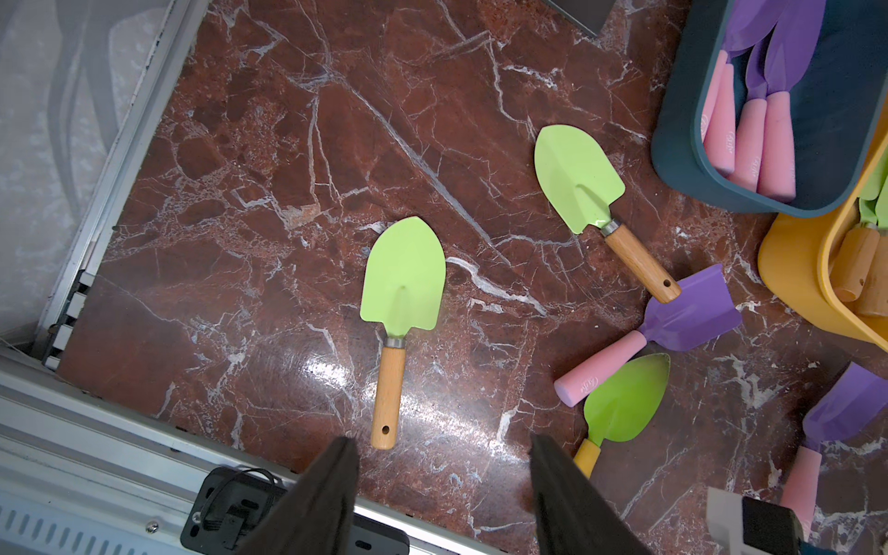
Which way, right or left in the camera's view, would the wooden-handled green shovel at (405, 262) move if kicked on the side turned toward the purple shovel at (701, 315)?

Left.

Suppose the robot is aiming for the purple shovel at (701, 315) but is positioned above the wooden-handled green shovel at (405, 262) by mistake. To fix this, should it move right or left?

Right.

